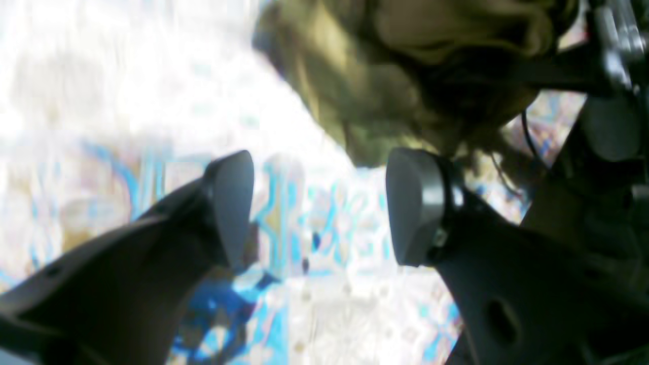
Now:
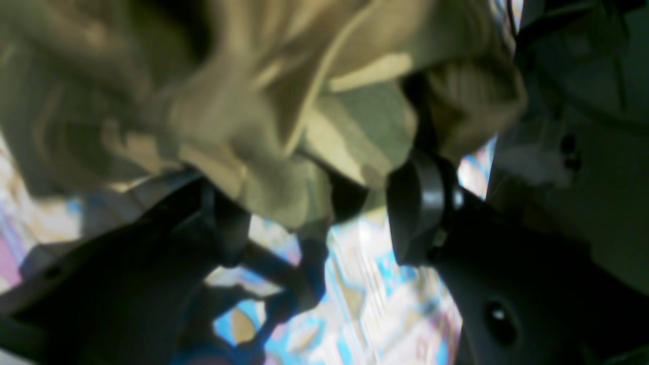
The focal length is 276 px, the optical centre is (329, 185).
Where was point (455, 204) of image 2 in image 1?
on the gripper
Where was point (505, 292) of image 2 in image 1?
on the gripper
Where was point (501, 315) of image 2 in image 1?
on the gripper
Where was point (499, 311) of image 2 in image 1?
on the gripper
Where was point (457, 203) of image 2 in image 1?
on the gripper
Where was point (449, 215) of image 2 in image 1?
on the gripper
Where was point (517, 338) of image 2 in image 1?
on the gripper
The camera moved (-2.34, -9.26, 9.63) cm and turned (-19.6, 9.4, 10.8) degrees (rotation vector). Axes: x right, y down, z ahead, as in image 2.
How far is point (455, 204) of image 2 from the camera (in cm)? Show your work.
In image 1: it moves with the camera, so can't triangulate
Depth by eye ~ 7.4 cm
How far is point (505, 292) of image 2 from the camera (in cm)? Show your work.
In image 1: it moves with the camera, so can't triangulate
Depth by eye ~ 6.0 cm
